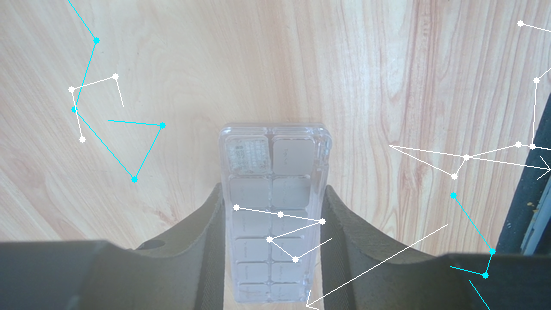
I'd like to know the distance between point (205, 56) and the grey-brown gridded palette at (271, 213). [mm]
about 80 millimetres
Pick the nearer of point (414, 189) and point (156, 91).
point (156, 91)
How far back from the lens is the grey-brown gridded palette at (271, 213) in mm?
about 141 millimetres
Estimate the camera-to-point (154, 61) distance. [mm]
about 116 millimetres
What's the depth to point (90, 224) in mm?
about 162 millimetres
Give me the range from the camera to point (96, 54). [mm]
about 114 millimetres
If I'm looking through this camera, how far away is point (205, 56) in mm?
about 116 millimetres
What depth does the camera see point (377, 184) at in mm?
about 156 millimetres
